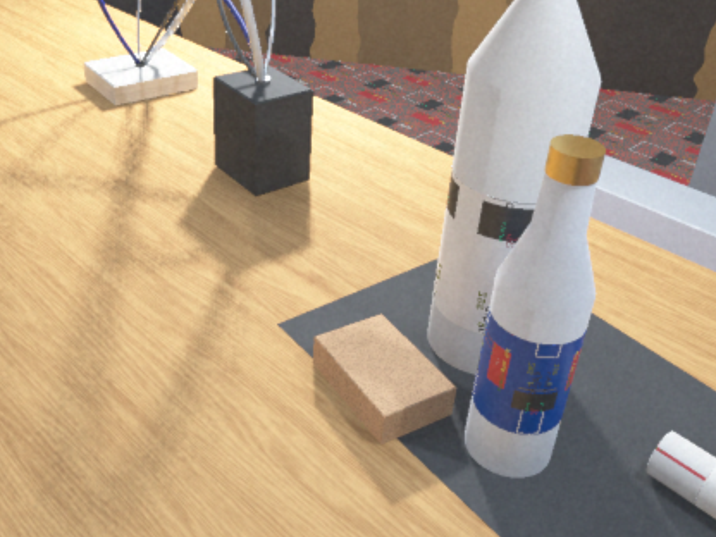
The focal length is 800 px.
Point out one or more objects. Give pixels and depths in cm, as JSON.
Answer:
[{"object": "bottle", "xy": [537, 319], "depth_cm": 47.3}, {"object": "box", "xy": [382, 377], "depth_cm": 57.6}, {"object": "battery", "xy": [704, 481], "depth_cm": 52.1}]

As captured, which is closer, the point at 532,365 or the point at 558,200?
the point at 558,200

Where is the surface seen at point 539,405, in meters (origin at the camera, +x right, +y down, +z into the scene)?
(0.113, 0.085, 0.510)

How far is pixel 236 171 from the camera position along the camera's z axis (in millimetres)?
845

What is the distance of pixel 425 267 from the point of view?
2.447ft

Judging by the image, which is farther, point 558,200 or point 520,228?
point 520,228

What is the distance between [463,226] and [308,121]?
311mm

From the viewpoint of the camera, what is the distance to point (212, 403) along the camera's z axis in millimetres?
580

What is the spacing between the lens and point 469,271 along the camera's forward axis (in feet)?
1.913

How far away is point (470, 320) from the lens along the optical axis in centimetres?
60.3

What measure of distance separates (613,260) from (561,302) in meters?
0.340

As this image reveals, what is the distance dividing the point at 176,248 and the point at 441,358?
0.273 meters

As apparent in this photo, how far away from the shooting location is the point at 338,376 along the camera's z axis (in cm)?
59.0

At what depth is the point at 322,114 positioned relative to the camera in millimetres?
1022

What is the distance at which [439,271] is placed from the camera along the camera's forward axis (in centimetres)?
61.6

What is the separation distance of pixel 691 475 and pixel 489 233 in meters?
0.200

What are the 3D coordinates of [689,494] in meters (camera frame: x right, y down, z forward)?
(0.211, 0.144, 0.528)
